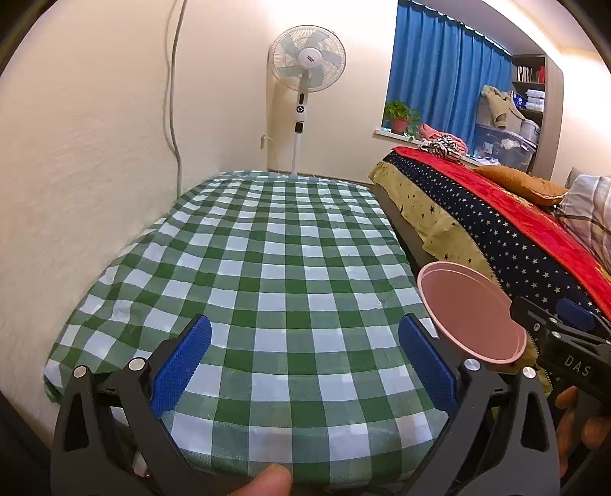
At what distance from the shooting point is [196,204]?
1.478ft

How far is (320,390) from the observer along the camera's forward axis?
0.182 metres

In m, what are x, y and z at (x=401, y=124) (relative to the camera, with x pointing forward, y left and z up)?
(1.653, -0.799, 1.047)

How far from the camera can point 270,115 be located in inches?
54.56

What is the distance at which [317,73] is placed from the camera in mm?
1063

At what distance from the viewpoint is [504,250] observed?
363 millimetres

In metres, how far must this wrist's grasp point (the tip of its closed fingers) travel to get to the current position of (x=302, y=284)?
0.178

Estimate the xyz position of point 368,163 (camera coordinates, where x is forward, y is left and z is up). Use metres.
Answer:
(1.643, -0.474, 0.642)

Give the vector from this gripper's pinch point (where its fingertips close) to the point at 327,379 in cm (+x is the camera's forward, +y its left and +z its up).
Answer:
(6.3, -2.0, -8.5)

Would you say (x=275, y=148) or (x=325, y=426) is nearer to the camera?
(x=325, y=426)

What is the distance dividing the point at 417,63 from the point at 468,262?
2.304 m

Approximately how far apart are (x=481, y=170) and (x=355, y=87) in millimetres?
993

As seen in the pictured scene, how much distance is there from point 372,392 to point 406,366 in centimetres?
5.0

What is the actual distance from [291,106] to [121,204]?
1462 mm

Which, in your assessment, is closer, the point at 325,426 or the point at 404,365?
the point at 325,426

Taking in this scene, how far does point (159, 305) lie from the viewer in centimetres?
22.7

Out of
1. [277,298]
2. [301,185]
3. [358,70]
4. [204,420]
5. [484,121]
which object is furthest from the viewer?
[484,121]

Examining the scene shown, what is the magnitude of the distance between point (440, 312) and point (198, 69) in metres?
0.786

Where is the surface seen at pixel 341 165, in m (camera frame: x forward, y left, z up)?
(1.643, -0.268, 0.618)

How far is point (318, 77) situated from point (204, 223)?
1198mm

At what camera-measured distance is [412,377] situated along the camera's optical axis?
0.193m

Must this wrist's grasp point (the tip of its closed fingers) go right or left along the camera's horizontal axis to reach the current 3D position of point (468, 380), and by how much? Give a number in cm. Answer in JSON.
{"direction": "right", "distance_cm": 5.4}

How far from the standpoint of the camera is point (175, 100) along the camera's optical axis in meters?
0.348

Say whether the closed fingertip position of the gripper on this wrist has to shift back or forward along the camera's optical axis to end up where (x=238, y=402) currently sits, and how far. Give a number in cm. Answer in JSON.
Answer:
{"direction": "forward", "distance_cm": 2.9}

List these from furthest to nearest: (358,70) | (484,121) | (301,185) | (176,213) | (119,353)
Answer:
(484,121), (358,70), (301,185), (176,213), (119,353)

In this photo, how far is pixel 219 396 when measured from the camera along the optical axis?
0.530 ft
